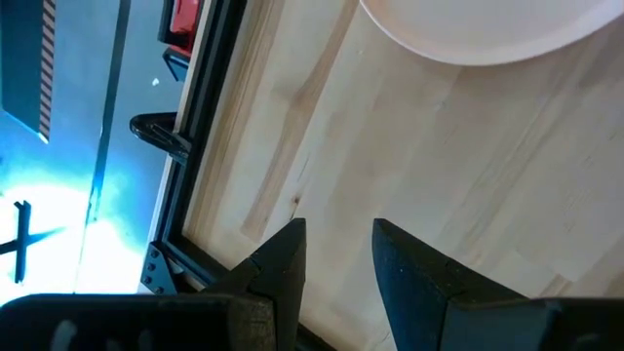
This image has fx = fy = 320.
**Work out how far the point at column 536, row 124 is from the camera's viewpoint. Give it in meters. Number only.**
0.202

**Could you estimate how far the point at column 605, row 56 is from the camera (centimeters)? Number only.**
18.2

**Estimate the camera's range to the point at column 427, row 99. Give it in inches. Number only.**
8.9

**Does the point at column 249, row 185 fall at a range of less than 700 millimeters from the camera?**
Yep

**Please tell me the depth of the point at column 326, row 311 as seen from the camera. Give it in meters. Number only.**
0.300

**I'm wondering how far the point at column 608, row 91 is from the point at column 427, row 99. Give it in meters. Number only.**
0.102

